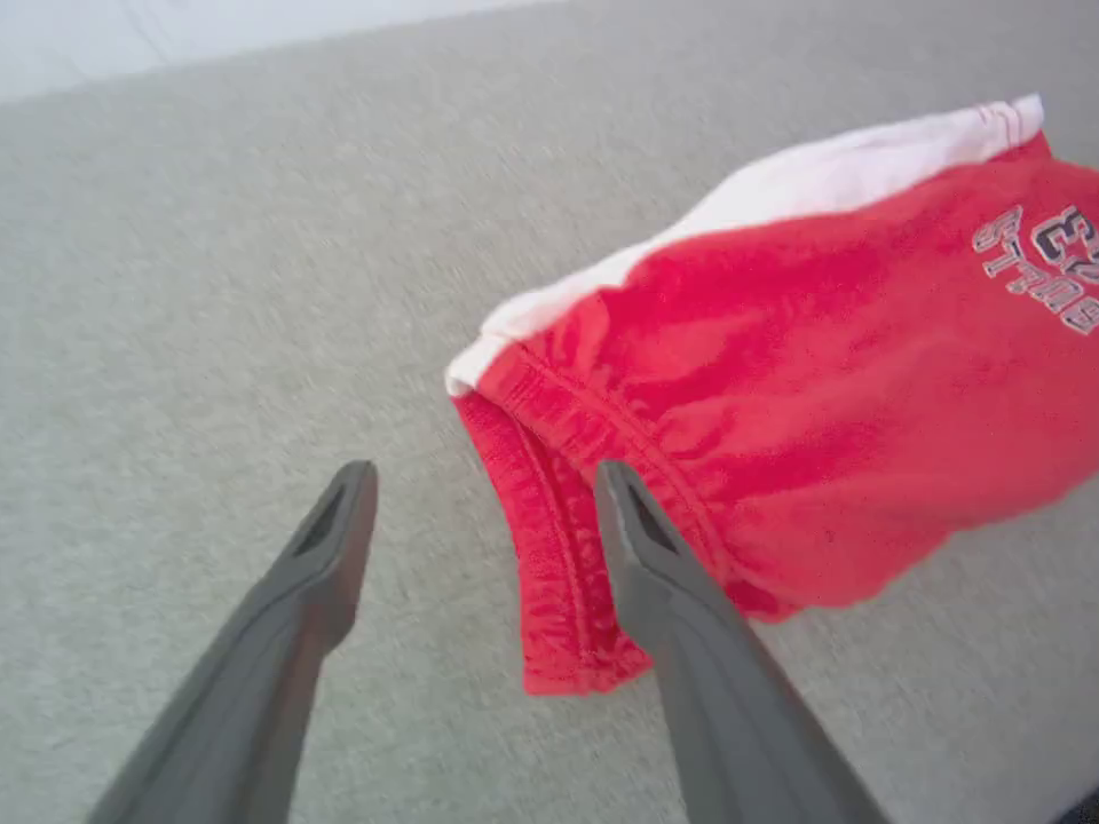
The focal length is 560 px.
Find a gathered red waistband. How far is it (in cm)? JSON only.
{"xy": [556, 549], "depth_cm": 15.2}
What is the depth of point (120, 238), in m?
0.23
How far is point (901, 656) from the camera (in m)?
0.17
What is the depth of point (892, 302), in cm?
20.6
